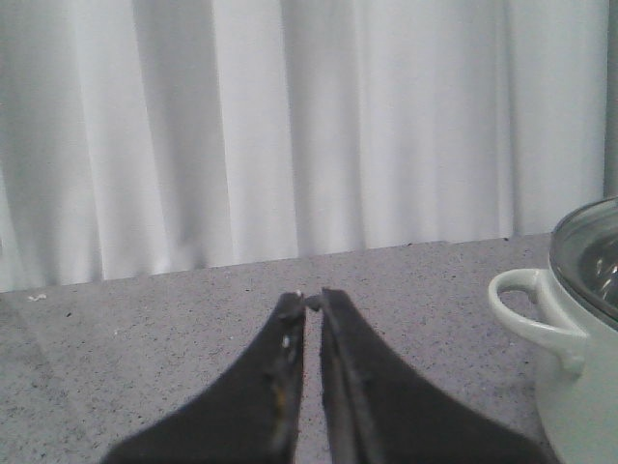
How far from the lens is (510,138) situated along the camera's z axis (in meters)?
0.61

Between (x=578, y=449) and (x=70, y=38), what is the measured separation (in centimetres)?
63.3

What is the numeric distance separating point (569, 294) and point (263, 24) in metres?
0.45

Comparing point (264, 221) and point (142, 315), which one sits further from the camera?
point (264, 221)

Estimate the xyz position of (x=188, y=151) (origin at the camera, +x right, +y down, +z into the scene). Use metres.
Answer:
(-0.157, -0.080, 0.619)

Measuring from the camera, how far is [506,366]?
40.8 centimetres

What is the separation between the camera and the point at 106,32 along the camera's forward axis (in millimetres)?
555

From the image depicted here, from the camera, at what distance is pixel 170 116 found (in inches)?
23.47

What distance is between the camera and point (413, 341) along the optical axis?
0.46m

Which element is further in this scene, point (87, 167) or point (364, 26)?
point (87, 167)

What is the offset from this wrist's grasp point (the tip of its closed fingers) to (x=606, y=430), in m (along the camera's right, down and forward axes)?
(0.146, 0.074, 0.119)

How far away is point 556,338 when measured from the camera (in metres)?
0.25

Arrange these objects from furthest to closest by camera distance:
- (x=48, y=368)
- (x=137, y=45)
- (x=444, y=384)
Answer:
(x=137, y=45) → (x=48, y=368) → (x=444, y=384)

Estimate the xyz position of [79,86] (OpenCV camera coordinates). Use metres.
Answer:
(-0.284, -0.156, 0.594)

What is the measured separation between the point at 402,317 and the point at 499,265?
0.16 meters

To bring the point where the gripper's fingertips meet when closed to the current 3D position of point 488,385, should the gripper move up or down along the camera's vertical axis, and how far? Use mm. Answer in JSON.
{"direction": "down", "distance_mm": 107}

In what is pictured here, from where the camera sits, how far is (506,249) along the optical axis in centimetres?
61.7

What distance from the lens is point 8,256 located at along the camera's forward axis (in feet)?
2.18

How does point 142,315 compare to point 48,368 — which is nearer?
point 48,368

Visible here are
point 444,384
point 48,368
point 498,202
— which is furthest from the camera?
point 498,202

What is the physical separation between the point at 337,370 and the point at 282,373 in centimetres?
1.1

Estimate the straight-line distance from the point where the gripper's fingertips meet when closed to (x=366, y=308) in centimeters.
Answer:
41.7

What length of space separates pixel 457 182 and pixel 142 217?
42.1 cm

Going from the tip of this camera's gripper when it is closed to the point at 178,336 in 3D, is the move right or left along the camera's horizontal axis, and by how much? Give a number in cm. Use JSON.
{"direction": "left", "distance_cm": 14.1}

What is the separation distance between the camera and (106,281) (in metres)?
0.67

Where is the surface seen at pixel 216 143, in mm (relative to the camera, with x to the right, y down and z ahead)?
(-121, -90, 621)

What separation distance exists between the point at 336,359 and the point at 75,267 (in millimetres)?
685
